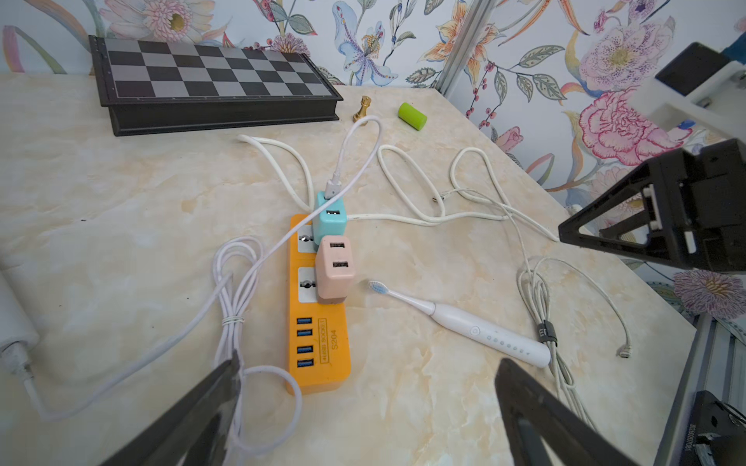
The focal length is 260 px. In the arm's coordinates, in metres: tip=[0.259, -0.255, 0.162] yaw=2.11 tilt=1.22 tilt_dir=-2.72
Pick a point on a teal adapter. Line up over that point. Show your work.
Teal adapter: at (330, 222)
Going straight down, the gripper lands at: (310, 431)
Error right in the picture ≈ -0.013 m, ignoring height (the point only appears right of the landing spot because of the viewpoint)
Error up in the picture ≈ 0.132 m
Picture right, in the arm's axes = (cos(yaw), sin(yaw)) = (cos(2.11), sin(2.11)) = (-0.513, 0.858)
Picture up, in the arm's axes = (-sin(yaw), cos(yaw)) = (-0.858, -0.513)
Move = error right × picture right + error up × picture up = -0.013 × (-0.513, 0.858) + 0.132 × (-0.858, -0.513) = (-0.107, -0.079) m
Target = tip + move = (0.259, -0.255) + (-0.107, -0.079) = (0.152, -0.334) m
Distance to move = √((-0.107)² + (-0.079)²) = 0.133 m
Lined up before moving (within 0.02 m)? 0.133 ≥ 0.02, so no
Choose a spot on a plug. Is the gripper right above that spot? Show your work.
Plug: at (335, 266)
Going straight down, the gripper lands at: (310, 431)
Error right in the picture ≈ -0.004 m
Error up in the picture ≈ 0.095 m
Picture right, in the arm's axes = (cos(yaw), sin(yaw)) = (cos(2.11), sin(2.11)) = (-0.513, 0.858)
Picture up, in the arm's axes = (-sin(yaw), cos(yaw)) = (-0.858, -0.513)
Move = error right × picture right + error up × picture up = -0.004 × (-0.513, 0.858) + 0.095 × (-0.858, -0.513) = (-0.079, -0.052) m
Target = tip + move = (0.259, -0.255) + (-0.079, -0.052) = (0.180, -0.307) m
Distance to move = √((-0.079)² + (-0.052)²) = 0.095 m
Lined up (within 0.02 m)? 0.095 ≥ 0.02, so no
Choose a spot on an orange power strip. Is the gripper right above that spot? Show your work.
Orange power strip: at (319, 366)
Going straight down, the gripper lands at: (310, 431)
Error right in the picture ≈ -0.002 m
Error up in the picture ≈ 0.034 m
Picture right, in the arm's axes = (cos(yaw), sin(yaw)) = (cos(2.11), sin(2.11)) = (-0.513, 0.858)
Picture up, in the arm's axes = (-sin(yaw), cos(yaw)) = (-0.858, -0.513)
Move = error right × picture right + error up × picture up = -0.002 × (-0.513, 0.858) + 0.034 × (-0.858, -0.513) = (-0.028, -0.019) m
Target = tip + move = (0.259, -0.255) + (-0.028, -0.019) = (0.231, -0.274) m
Distance to move = √((-0.028)² + (-0.019)²) = 0.034 m
Lined up (within 0.02 m)? 0.034 ≥ 0.02, so no
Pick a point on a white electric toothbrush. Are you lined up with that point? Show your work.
White electric toothbrush: at (485, 332)
Going straight down, the gripper lands at: (310, 431)
Error right in the picture ≈ 0.171 m
Error up in the picture ≈ 0.081 m
Picture right, in the arm's axes = (cos(yaw), sin(yaw)) = (cos(2.11), sin(2.11)) = (-0.513, 0.858)
Picture up, in the arm's axes = (-sin(yaw), cos(yaw)) = (-0.858, -0.513)
Move = error right × picture right + error up × picture up = 0.171 × (-0.513, 0.858) + 0.081 × (-0.858, -0.513) = (-0.157, 0.105) m
Target = tip + move = (0.259, -0.255) + (-0.157, 0.105) = (0.102, -0.150) m
Distance to move = √((-0.157)² + 0.105²) = 0.189 m
Lined up (within 0.02 m)? 0.189 ≥ 0.02, so no
